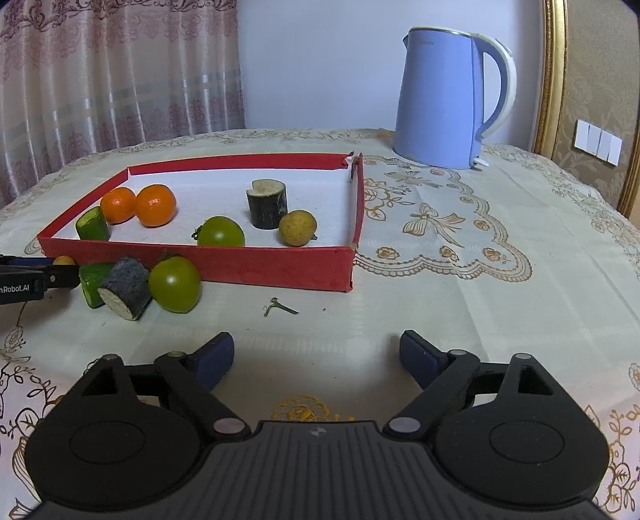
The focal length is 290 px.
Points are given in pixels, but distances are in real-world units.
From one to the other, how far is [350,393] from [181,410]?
0.299 ft

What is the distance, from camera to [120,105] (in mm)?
815

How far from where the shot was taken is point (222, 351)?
116 millimetres

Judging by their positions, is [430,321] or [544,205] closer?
[430,321]

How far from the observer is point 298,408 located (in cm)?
13.1

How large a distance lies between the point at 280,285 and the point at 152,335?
0.302 feet

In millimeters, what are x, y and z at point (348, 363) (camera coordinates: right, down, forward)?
(17, 52, 153)

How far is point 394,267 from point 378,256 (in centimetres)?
1.7

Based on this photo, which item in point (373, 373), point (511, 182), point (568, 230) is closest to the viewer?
point (373, 373)

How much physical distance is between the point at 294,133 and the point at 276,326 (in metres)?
0.525

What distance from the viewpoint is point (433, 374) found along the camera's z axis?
96 millimetres

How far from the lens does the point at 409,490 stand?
0.038m

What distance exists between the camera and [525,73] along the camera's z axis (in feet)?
2.067

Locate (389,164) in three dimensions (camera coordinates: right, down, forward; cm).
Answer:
(10.7, -14.9, 41.4)

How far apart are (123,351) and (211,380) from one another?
3.73 inches

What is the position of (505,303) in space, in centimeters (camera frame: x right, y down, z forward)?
(13.6, 2.7, 18.4)

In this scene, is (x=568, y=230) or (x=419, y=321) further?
(x=568, y=230)

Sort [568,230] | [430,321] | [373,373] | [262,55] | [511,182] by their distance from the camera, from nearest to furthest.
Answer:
1. [373,373]
2. [430,321]
3. [568,230]
4. [511,182]
5. [262,55]

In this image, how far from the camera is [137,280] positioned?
17.1 cm

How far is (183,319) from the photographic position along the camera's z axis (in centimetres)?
17.8

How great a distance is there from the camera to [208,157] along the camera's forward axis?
1.129 ft

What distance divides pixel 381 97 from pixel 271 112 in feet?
1.686
